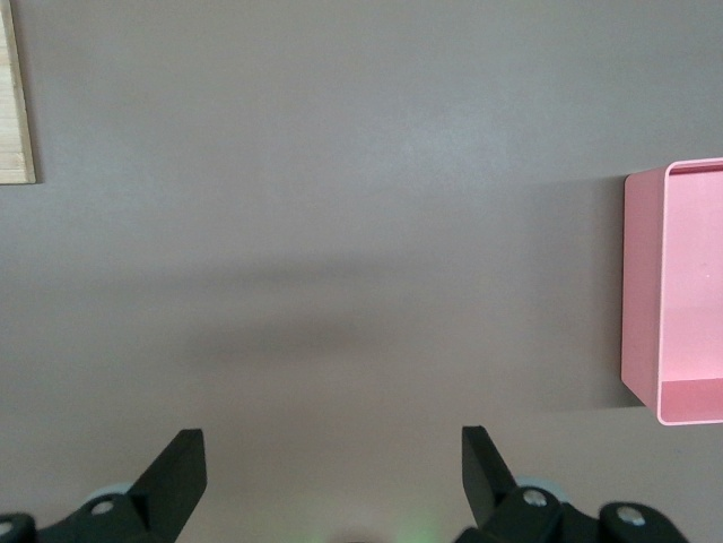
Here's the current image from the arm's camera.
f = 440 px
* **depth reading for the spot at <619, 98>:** 571 millimeters.
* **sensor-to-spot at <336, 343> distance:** 639 millimeters.
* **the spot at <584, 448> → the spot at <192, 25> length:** 819 millimeters.
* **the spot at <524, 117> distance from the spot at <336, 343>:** 406 millimeters.
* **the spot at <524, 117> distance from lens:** 579 millimeters.
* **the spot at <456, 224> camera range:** 606 millimeters.
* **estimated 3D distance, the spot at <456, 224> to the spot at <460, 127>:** 130 millimeters.
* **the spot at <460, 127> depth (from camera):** 584 millimeters.
